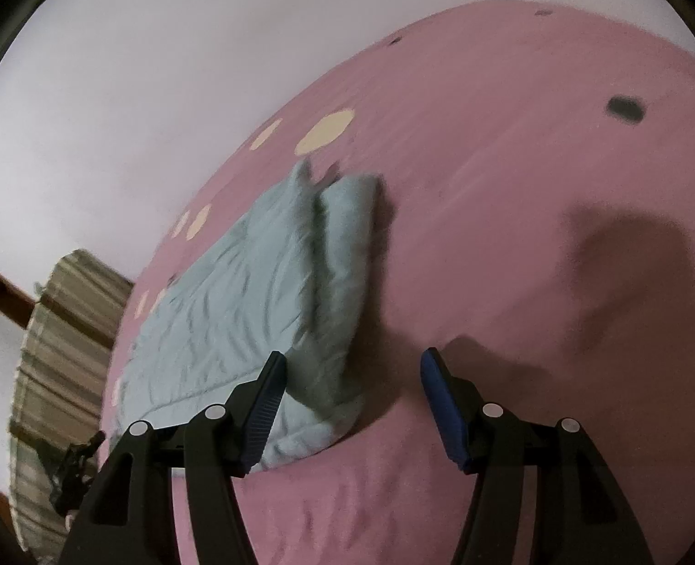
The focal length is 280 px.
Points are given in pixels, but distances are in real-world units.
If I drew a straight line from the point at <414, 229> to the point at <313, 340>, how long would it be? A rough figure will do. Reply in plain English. Roughly 4 inches in a straight line.
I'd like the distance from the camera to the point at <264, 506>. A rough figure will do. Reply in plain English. Maybe 5 inches.
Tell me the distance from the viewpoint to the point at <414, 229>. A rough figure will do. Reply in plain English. That's 7 inches.
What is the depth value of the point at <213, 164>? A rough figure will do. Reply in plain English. It's roughly 30 inches from the lens.
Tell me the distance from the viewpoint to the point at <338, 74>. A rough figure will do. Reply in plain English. 21 inches from the camera.
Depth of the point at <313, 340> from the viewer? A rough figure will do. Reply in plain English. That's 5 inches.
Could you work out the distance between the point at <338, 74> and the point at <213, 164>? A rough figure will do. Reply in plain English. 19 inches or so.
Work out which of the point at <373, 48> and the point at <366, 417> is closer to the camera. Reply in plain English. the point at <366, 417>
